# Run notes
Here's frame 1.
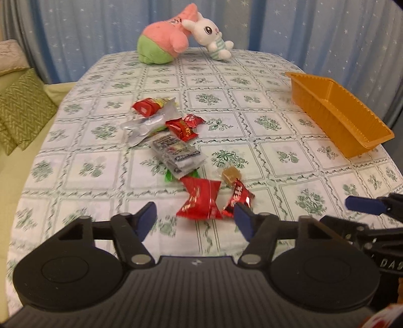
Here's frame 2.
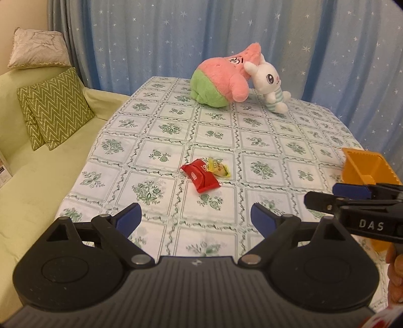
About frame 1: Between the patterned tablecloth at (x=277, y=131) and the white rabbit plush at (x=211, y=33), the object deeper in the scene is the white rabbit plush.
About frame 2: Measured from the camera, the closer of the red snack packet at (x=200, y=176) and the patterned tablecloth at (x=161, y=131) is the red snack packet.
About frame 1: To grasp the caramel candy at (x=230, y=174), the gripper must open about 0.9 inches.
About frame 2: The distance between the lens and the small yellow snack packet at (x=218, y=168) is 12.3 inches.
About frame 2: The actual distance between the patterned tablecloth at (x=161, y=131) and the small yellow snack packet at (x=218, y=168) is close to 6.2 inches.
